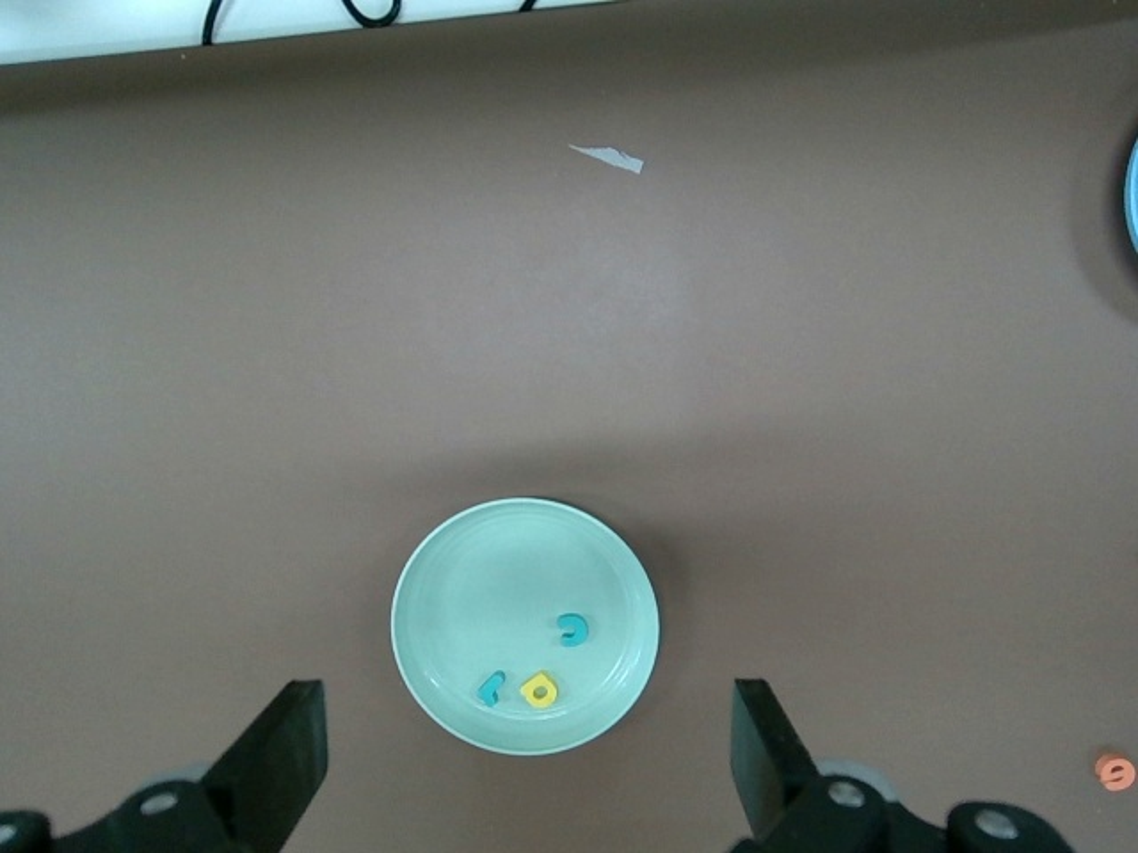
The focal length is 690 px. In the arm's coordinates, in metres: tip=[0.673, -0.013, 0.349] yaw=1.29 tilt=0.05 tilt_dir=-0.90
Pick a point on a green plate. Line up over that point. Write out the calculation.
Green plate: pixel (488, 585)
Where the gripper would land: (575, 454)
Error right in the picture ≈ -0.069 m
Error up in the picture ≈ -0.099 m
Picture right, in the arm's axes = (cos(yaw), sin(yaw)) = (cos(1.29), sin(1.29)) = (0.277, 0.961)
Picture up, in the arm's axes = (-sin(yaw), cos(yaw)) = (-0.961, 0.277)
Move = error right · picture right + error up · picture up = -0.069 · (0.277, 0.961) + (-0.099) · (-0.961, 0.277) = (0.076, -0.094) m
Goal = tip + move = (0.673, -0.013) + (0.076, -0.094) = (0.749, -0.107) m
Length of the move = √(0.076² + (-0.094)²) = 0.121 m
Lined up to begin with (within 0.02 m)? 0.121 ≥ 0.02, so no
